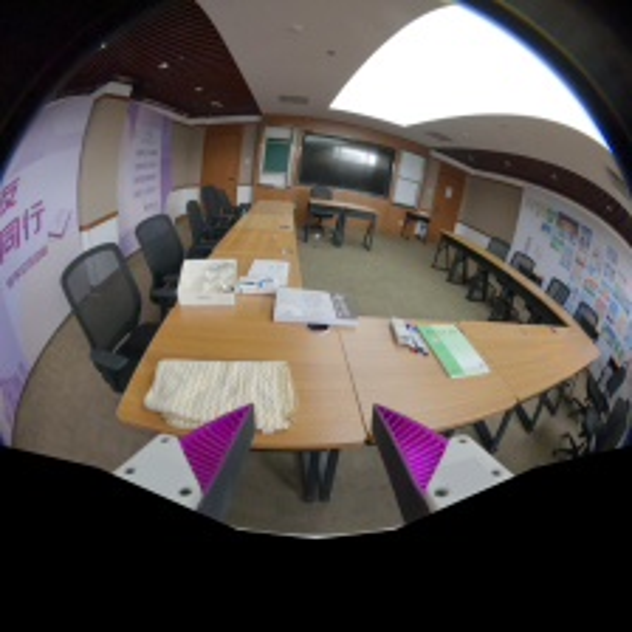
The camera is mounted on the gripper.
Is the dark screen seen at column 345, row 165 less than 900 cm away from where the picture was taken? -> yes
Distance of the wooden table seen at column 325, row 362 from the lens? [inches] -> 26.7 in
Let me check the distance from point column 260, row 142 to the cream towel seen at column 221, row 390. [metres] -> 5.700 m
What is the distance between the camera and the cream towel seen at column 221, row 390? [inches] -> 20.2 in
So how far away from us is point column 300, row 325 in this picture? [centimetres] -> 80.7 cm
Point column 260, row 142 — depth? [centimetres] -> 441.6 cm
